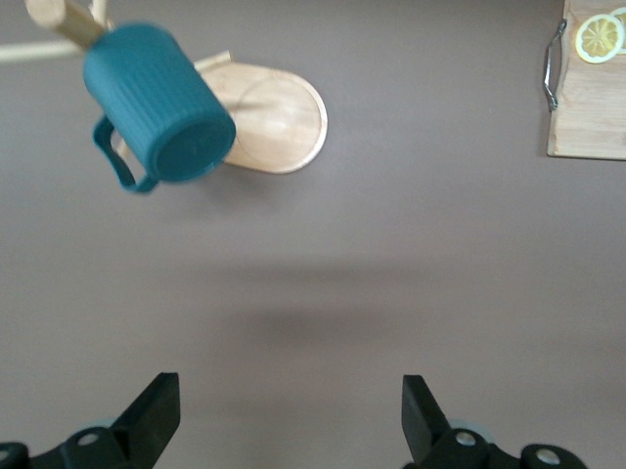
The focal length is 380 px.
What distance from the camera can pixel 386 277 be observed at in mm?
555

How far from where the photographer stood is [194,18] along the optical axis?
1.677ft

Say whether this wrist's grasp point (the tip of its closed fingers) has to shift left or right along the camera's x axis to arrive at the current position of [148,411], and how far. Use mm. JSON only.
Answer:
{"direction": "left", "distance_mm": 44}

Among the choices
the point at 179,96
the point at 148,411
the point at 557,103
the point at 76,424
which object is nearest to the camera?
the point at 148,411

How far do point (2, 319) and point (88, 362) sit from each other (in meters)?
0.14

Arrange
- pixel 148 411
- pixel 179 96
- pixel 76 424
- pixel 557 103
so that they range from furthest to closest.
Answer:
pixel 76 424 → pixel 557 103 → pixel 179 96 → pixel 148 411

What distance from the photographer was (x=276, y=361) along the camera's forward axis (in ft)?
1.88

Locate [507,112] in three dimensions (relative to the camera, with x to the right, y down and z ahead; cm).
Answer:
(26.7, -17.6, 52.5)

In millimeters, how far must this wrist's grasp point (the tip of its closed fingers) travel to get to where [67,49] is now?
306

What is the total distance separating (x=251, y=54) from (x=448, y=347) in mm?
508

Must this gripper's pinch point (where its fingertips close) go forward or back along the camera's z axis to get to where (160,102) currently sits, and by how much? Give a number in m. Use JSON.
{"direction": "forward", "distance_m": 0.095}

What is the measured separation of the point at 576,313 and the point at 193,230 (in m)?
0.58

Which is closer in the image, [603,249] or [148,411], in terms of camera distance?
[148,411]

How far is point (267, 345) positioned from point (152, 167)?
0.37 metres

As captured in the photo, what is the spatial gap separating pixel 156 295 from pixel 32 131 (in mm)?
289

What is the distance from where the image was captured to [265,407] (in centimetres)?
58.1

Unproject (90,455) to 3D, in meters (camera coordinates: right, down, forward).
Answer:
(-0.058, 0.056, 0.097)

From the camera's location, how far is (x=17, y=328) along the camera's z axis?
56.6 centimetres

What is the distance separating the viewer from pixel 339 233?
0.55 meters

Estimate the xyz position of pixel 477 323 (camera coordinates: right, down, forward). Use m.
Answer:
(0.241, 0.127, 0.563)

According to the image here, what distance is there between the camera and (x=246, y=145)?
0.53m

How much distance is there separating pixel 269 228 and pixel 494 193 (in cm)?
32.6

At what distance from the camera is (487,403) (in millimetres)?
578

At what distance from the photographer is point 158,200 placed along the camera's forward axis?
542mm

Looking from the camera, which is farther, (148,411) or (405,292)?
(405,292)

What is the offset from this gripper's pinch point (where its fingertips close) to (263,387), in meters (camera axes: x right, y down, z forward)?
(-0.070, 0.165, 0.413)
